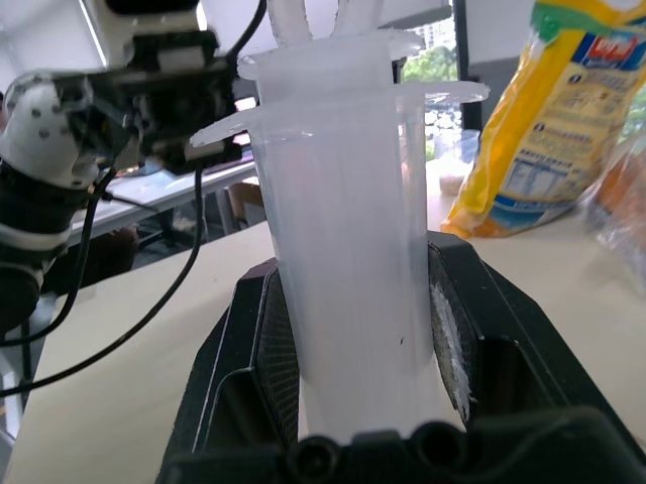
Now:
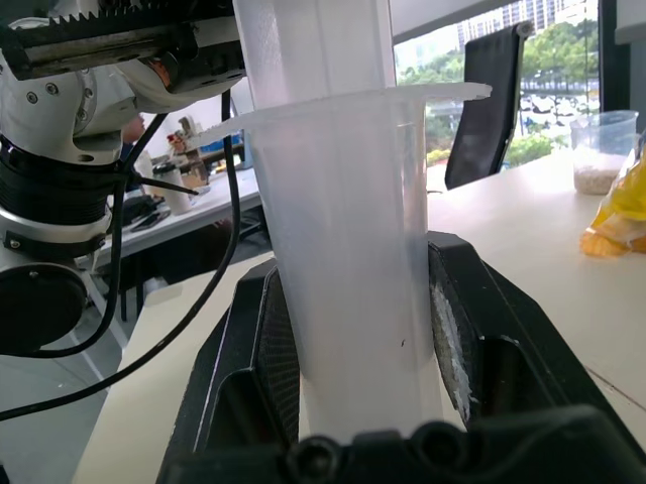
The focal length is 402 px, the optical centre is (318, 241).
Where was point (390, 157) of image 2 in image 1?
moved
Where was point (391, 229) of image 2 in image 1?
moved
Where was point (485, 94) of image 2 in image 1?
on the gripper
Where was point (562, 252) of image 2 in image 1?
hidden
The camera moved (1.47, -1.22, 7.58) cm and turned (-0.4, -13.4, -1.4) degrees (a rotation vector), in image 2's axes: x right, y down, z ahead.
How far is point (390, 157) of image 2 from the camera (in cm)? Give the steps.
Same point in image 1: it moved, so can't triangulate
Depth ~ 7.1 cm
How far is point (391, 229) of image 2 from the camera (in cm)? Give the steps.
Same point in image 1: it moved, so can't triangulate
Depth ~ 7.5 cm
